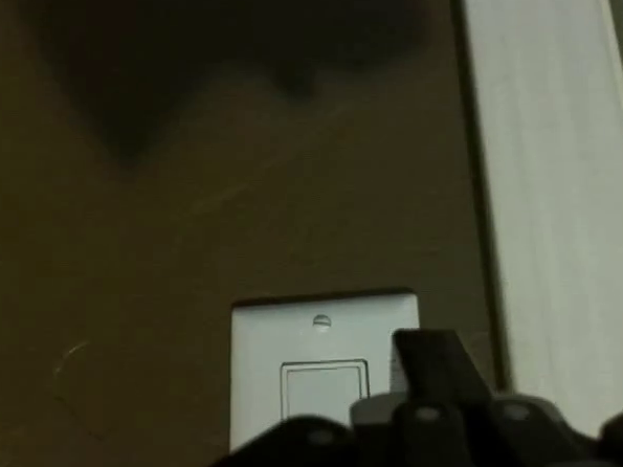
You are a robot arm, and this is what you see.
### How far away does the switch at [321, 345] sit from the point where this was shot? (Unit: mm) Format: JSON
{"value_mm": 300}

